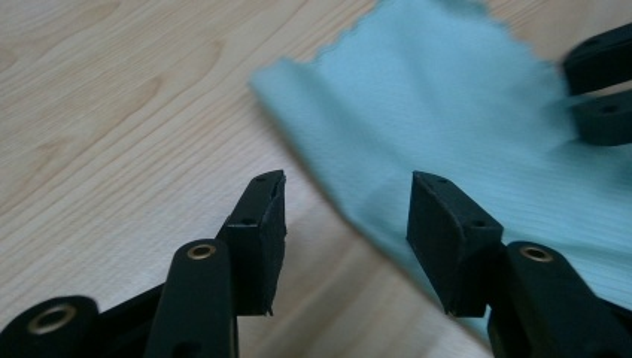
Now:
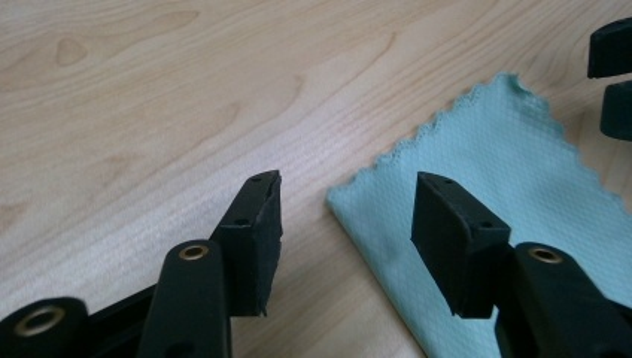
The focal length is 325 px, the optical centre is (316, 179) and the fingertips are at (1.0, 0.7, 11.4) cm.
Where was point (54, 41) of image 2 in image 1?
out of view
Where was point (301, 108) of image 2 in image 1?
[221, 71]
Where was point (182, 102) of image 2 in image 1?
[107, 85]
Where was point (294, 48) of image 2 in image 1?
[213, 17]
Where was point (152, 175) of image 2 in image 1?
[81, 154]
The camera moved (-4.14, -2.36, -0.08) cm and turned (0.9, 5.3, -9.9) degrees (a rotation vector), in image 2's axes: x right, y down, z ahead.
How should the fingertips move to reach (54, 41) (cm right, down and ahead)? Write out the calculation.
In image 1: out of view, so can't triangulate
Depth ≈ 13.7 cm
Right of the camera ≈ -11.2 cm
Down from the camera ≈ -5.9 cm
Offset = (right, down, depth) − fingertips = (-11.2, -5.9, 13.7) − (1.0, 0.7, 11.4) = (-12.2, -6.6, 2.3) cm
If I closed now, would that point be between the fingertips? no
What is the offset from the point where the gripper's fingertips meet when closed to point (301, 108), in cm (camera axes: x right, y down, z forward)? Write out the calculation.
In image 1: (221, 71)
Lens distortion: small
Without the rotation = (221, 71) rotated by (-0.9, -5.3, 9.9) degrees = (208, 56)
Parallax in x = 208 − 301 = -93 px
Pixels from centre = 208 − 316 = -108 px
Depth = (focal length × move right − pixels from centre × move ahead) / parallax = (325 × (-4.14) − (-108) × (-0.08)) / (-93) = (-1345.5 − 8.64) / (-93) = -1354.14 / (-93) = 14.6 cm
Right of the camera = (x − centre x) × depth / focal length = (301 − 316) × 14.6 / 325 = -0.7 cm
Down from the camera = (y − centre y) × depth / focal length = (108 − 179) × 14.6 / 325 = -3.2 cm
Offset = (right, down, depth) − fingertips = (-0.7, -3.2, 14.6) − (1.0, 0.7, 11.4) = (-1.7, -3.9, 3.2) cm
If I closed now, would that point be between the fingertips? no
